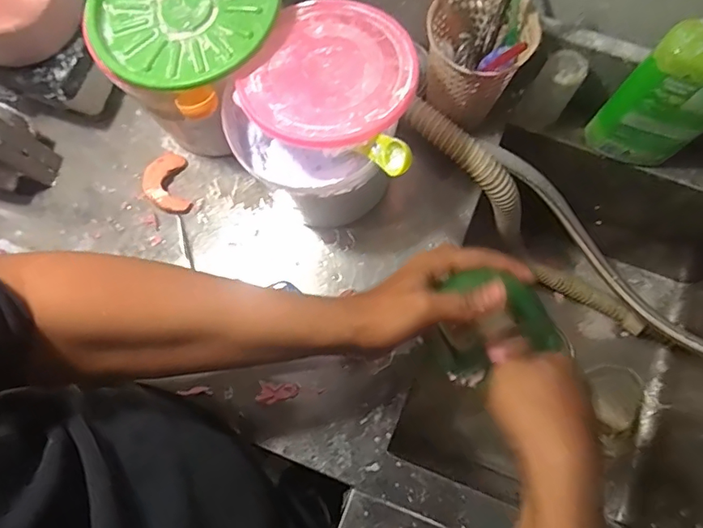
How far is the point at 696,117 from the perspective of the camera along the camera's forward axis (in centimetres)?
48.0

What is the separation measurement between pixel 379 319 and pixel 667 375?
66.7 cm

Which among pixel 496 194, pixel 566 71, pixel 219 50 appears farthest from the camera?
pixel 496 194

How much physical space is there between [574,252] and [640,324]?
0.154m

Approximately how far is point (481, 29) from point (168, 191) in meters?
0.382

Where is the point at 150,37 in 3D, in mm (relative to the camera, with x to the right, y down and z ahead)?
(-179, -201, 455)

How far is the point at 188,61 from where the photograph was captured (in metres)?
0.444

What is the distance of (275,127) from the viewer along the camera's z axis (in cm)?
42.1

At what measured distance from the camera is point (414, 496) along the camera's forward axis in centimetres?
52.4

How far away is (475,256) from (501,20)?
9.79 inches

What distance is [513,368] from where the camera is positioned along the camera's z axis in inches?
14.24

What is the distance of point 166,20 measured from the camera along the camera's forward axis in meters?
0.456

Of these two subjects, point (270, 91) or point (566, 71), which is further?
point (566, 71)

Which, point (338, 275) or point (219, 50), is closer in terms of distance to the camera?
point (219, 50)

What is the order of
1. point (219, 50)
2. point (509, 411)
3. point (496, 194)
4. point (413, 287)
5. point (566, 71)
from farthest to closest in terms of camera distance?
point (496, 194) > point (566, 71) > point (219, 50) > point (413, 287) > point (509, 411)

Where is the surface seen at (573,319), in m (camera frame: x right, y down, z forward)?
(0.362, 0.091, 0.835)

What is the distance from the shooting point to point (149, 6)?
1.526ft

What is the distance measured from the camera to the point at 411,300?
1.278 feet

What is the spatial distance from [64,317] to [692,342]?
0.646m

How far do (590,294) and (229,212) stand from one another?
0.579 metres

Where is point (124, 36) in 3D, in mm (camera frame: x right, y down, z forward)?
(-204, -204, 458)

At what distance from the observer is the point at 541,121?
58.5 centimetres

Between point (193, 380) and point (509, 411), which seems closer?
point (509, 411)
